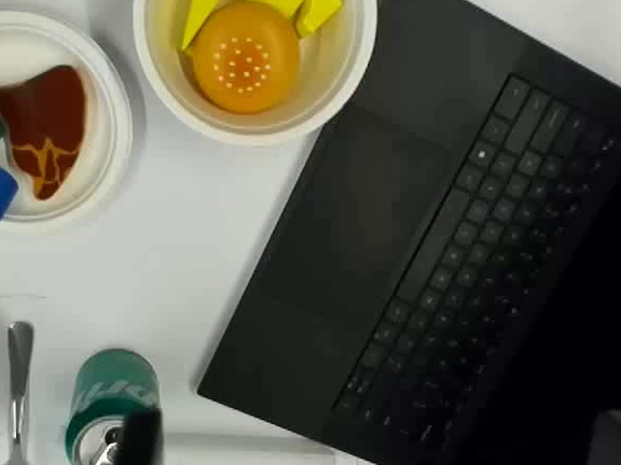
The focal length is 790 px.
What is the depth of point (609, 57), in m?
0.58
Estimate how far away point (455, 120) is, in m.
0.58
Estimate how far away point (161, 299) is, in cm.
60.2
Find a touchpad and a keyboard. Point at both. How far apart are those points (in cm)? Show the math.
Touchpad: at (374, 179), depth ≈ 58.4 cm
Keyboard: at (508, 216), depth ≈ 60.7 cm
Difference across the image ≈ 10.9 cm
Depth difference = 60.7 - 58.4 = 2.3 cm
Straight-line distance = sqrt(difference across the image^2 + depth difference^2) = sqrt(10.9^2 + 2.3^2) = 11.1 cm
